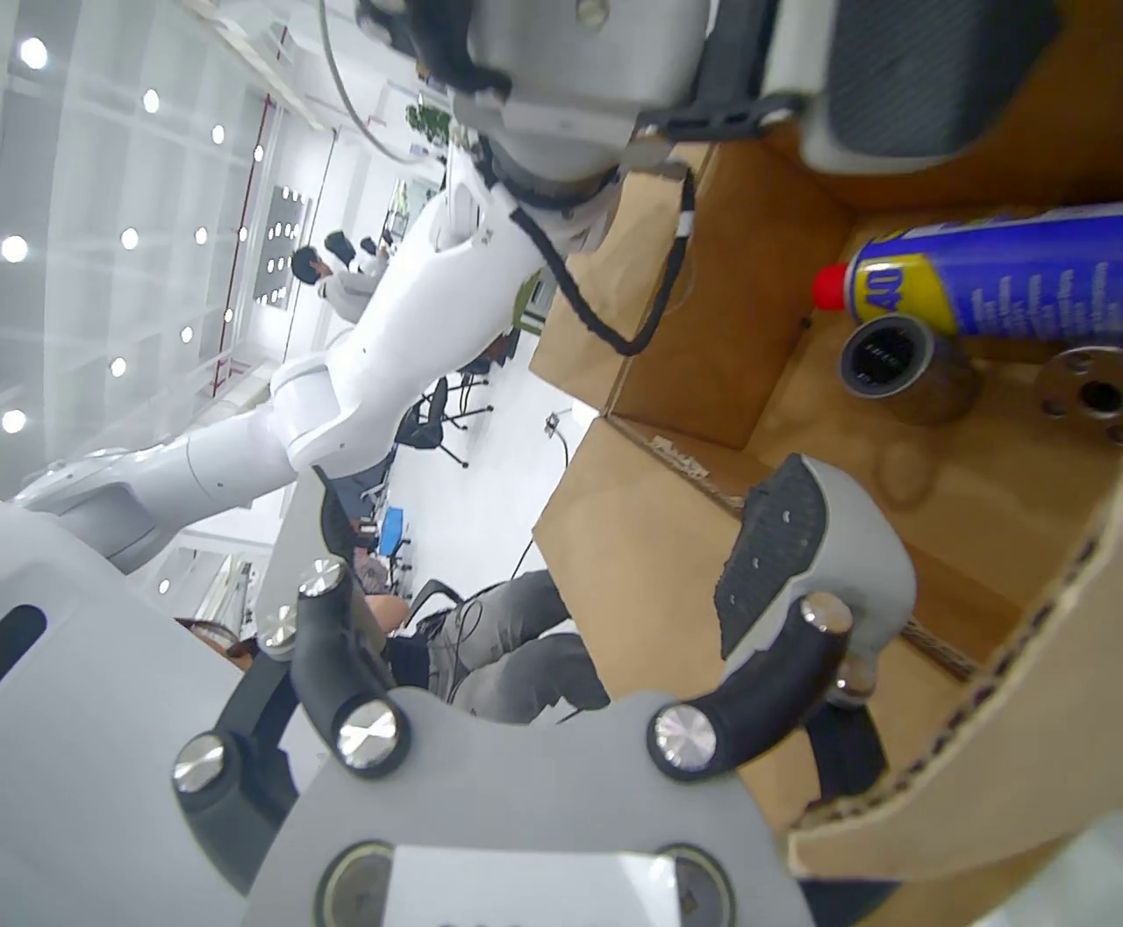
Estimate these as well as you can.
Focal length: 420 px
The short metal cylinder at (895, 358) is roughly 4.6 cm across.
Tip to tip, the short metal cylinder at (895, 358) measures about 8.3 cm.
